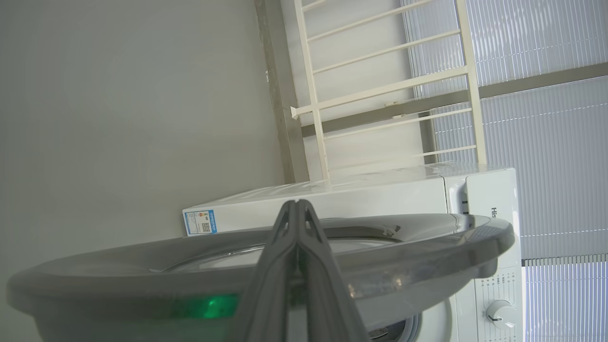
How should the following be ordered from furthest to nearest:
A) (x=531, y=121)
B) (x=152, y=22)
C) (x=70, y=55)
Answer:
1. (x=531, y=121)
2. (x=152, y=22)
3. (x=70, y=55)

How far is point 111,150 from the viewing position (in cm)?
51.9

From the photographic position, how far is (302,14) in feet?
3.816

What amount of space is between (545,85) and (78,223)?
5.098 feet

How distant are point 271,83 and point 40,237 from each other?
1.072 metres

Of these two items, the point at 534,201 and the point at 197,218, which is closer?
the point at 197,218

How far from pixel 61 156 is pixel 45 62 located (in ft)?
0.628

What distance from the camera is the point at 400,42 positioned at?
1045mm

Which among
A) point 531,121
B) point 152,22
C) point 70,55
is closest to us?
point 70,55

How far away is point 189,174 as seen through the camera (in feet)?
2.324

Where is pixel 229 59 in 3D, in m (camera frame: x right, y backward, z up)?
(-0.307, -0.988, 0.460)

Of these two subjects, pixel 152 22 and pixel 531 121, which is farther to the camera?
pixel 531 121

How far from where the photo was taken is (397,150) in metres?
1.138

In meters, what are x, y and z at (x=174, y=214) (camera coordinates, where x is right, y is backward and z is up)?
(-0.351, -0.639, -0.132)

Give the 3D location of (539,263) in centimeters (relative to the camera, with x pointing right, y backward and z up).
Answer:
(108.1, -99.6, -44.0)

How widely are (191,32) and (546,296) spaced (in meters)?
1.875

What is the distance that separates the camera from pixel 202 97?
80.8 centimetres

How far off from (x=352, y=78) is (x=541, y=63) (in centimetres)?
76.1

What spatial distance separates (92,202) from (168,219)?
184 mm

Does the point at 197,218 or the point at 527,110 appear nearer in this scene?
the point at 197,218

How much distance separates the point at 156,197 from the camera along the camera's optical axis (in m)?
0.598

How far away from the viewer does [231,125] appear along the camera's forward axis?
3.011ft

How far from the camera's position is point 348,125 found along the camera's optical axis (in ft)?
3.937
